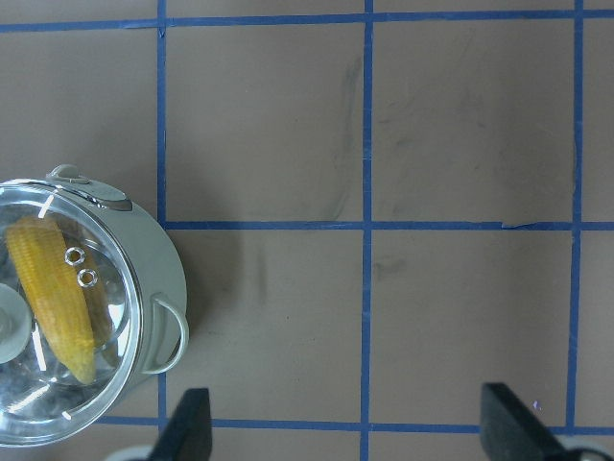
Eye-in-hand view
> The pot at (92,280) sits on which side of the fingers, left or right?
Left.
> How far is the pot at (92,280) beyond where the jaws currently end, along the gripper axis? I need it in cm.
Approximately 31.1 cm.
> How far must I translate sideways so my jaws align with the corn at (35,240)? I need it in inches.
11.4 in left.
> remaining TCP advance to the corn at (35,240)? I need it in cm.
Approximately 28.9 cm.
